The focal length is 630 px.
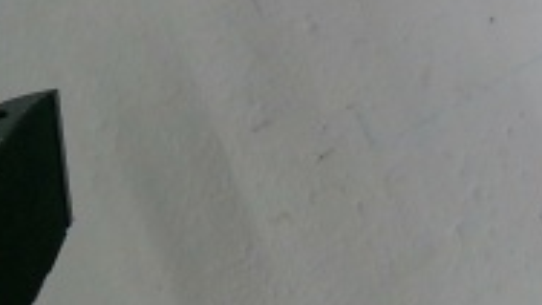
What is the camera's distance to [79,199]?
176 millimetres

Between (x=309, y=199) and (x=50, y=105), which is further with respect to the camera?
(x=309, y=199)

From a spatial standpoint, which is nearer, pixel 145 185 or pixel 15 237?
pixel 15 237

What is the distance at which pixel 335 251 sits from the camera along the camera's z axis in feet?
0.631

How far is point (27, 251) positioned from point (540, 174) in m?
0.166

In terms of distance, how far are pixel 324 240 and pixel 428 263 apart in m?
0.034

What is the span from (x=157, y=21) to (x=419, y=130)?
8.6cm

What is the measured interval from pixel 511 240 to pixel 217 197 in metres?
0.094

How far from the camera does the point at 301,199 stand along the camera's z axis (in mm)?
189

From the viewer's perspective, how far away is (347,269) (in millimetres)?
193

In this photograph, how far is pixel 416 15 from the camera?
191 millimetres

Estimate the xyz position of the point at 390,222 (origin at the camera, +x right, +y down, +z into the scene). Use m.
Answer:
(0.036, 0.021, 0.195)

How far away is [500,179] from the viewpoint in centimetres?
20.1

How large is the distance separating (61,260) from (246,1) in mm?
91

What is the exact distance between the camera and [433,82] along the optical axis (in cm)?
19.4

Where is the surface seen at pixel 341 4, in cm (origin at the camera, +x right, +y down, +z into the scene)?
(2.1, -4.5, 18.6)

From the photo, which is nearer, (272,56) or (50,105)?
(50,105)

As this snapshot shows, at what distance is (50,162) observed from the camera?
0.316 ft

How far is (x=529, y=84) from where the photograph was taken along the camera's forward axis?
0.656ft

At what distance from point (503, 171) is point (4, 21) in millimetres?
156

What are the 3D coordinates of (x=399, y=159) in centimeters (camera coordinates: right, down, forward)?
(3.9, 0.2, 19.4)
